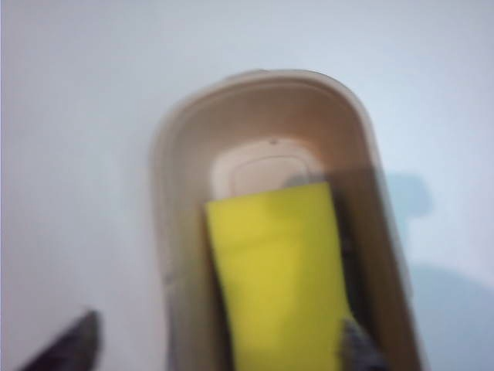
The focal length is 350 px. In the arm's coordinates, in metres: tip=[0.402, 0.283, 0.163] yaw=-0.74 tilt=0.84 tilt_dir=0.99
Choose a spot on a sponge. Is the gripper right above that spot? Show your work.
Sponge: at (275, 243)
Spot straight below the gripper: (264, 303)
Gap right in the image: about 0.006 m
Gap up in the image: about 0.029 m
Image right, in the arm's axes = (cos(yaw), sin(yaw)) = (cos(-0.74), sin(-0.74)) = (0.738, -0.674)
Image up, in the arm's axes = (-sin(yaw), cos(yaw)) = (0.674, 0.738)
Move = gap right * image right + gap up * image up = 0.006 * (0.738, -0.674) + 0.029 * (0.674, 0.738) = (0.024, 0.017) m
Goal = tip + move = (0.402, 0.283) + (0.024, 0.017) = (0.426, 0.300) m
Distance to move = sqrt(0.024^2 + 0.017^2) = 0.029 m
Lined up (within 0.02 m)? 0.029 >= 0.02, so no
